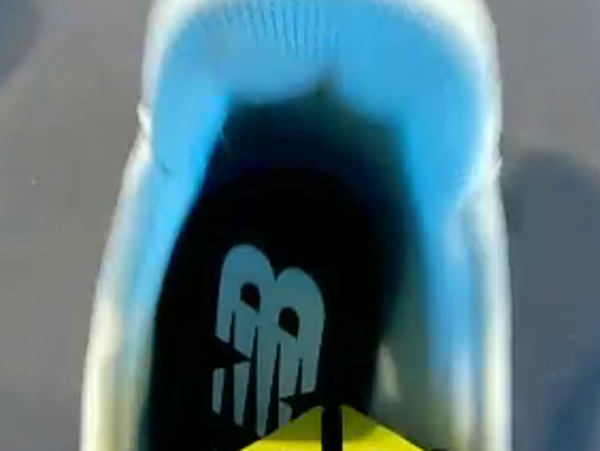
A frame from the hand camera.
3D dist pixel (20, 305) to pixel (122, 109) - 85 mm
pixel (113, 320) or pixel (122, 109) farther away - pixel (122, 109)
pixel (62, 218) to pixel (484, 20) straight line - 199 mm
